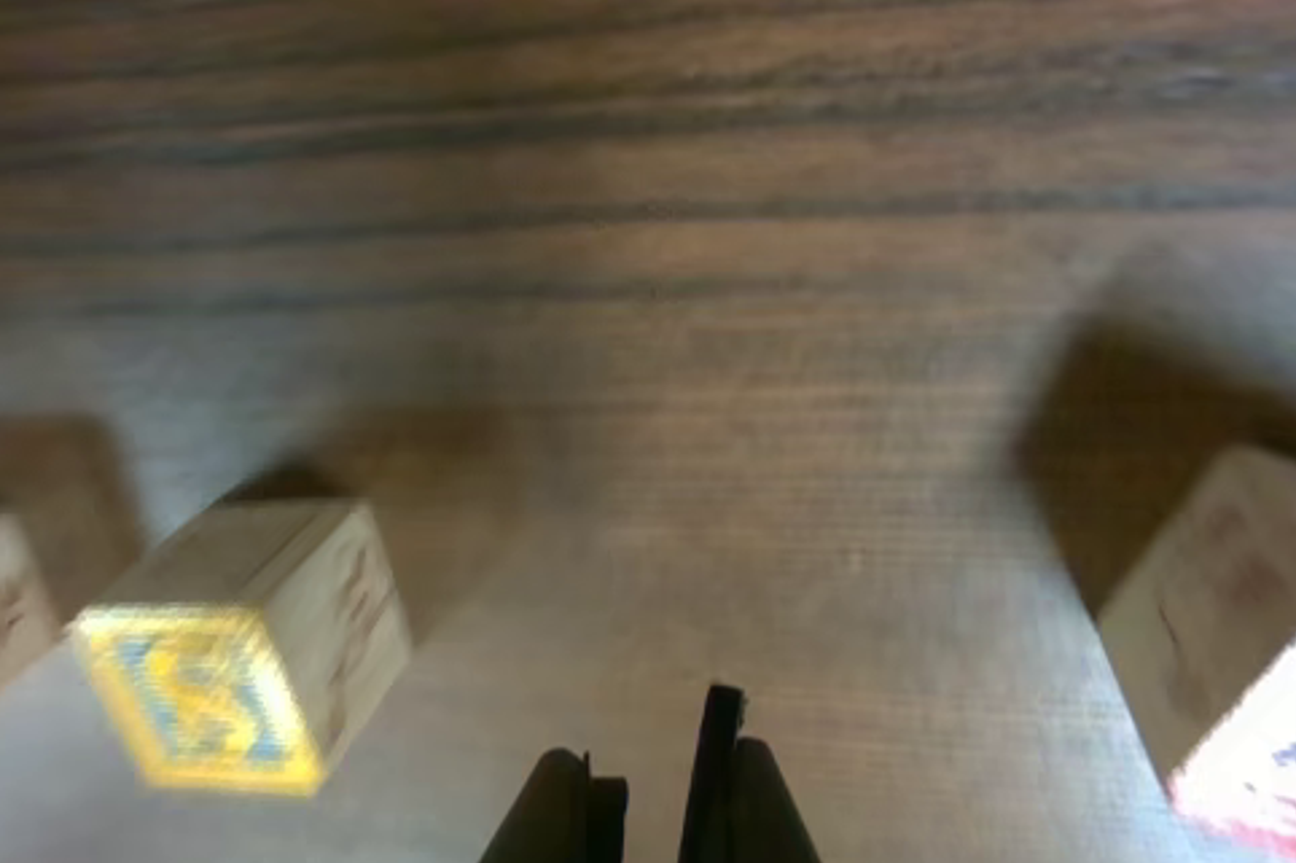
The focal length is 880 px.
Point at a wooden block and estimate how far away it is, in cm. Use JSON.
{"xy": [246, 638], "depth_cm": 11.3}
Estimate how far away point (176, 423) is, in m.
0.14
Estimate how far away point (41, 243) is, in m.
0.13
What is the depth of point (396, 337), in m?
0.12
